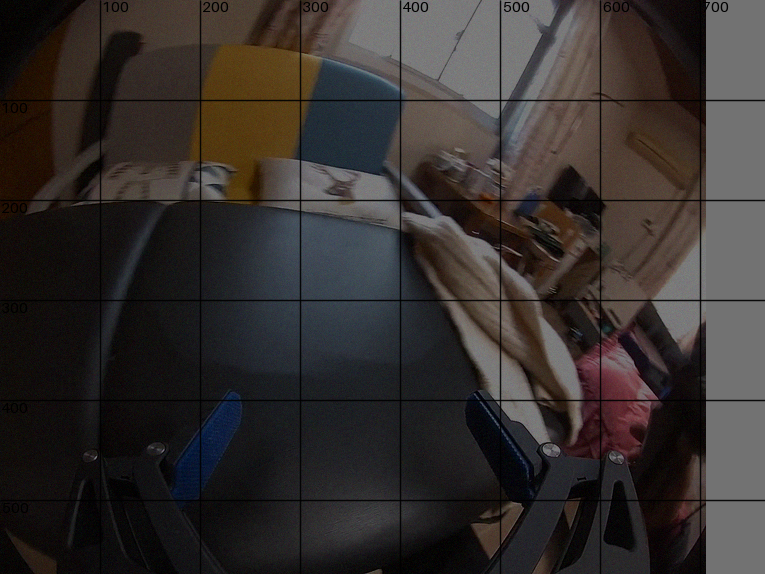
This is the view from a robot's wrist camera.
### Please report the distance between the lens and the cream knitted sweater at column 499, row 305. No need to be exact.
448 millimetres

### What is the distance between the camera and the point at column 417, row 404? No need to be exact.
311 millimetres

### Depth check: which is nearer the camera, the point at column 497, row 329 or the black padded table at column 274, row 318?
the black padded table at column 274, row 318

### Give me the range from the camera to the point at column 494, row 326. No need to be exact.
436 millimetres

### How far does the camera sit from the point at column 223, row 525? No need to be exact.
154 millimetres

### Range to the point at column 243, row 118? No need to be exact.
696 millimetres

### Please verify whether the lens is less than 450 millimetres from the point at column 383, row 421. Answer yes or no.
yes

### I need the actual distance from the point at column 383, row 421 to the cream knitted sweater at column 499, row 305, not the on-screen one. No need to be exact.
318 millimetres

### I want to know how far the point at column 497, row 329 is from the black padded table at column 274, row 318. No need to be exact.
373 millimetres

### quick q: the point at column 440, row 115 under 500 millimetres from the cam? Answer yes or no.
no

